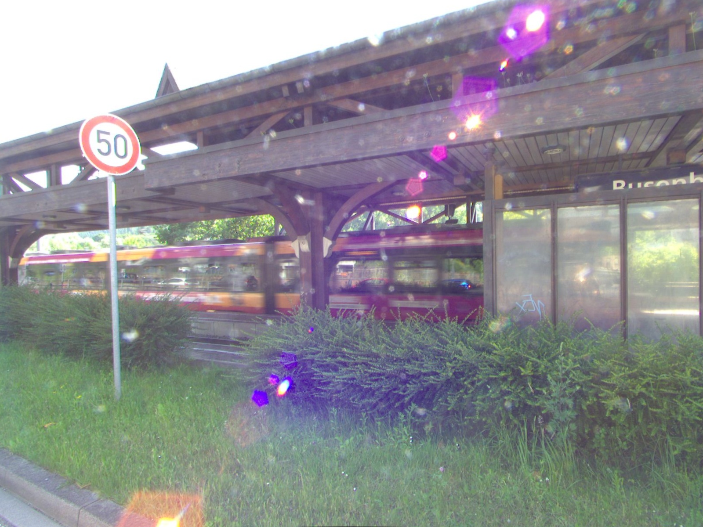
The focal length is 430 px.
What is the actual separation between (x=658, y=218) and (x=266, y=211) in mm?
5718

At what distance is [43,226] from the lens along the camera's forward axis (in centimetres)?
1196

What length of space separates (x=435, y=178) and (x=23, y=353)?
275 inches

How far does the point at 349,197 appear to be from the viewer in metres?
7.94

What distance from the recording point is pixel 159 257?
21.4 metres

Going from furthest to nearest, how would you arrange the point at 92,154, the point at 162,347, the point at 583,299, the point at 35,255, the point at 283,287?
the point at 35,255 > the point at 283,287 > the point at 583,299 > the point at 162,347 > the point at 92,154

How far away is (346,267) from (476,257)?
4804mm

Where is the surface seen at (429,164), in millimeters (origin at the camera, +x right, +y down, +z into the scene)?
(922, -1136, 5184)

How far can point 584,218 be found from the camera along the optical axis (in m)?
4.24

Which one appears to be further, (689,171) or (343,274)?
(343,274)

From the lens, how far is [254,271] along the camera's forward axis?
1828 cm

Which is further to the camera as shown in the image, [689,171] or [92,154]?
[689,171]

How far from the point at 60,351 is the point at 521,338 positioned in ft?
22.5

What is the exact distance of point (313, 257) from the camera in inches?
283

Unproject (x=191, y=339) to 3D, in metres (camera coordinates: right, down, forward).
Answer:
(-2.18, 1.00, 5.84)

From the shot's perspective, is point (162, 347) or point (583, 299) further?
point (583, 299)

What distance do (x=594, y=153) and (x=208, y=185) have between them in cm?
515

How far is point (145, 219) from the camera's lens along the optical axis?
10203 millimetres

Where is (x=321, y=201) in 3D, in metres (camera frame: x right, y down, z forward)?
(-0.50, -0.98, 7.14)

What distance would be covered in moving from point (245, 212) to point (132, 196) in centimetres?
279

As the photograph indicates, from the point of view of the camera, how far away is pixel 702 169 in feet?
15.7

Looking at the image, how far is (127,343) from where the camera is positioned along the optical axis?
5.63m

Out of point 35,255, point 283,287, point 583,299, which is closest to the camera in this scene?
point 583,299
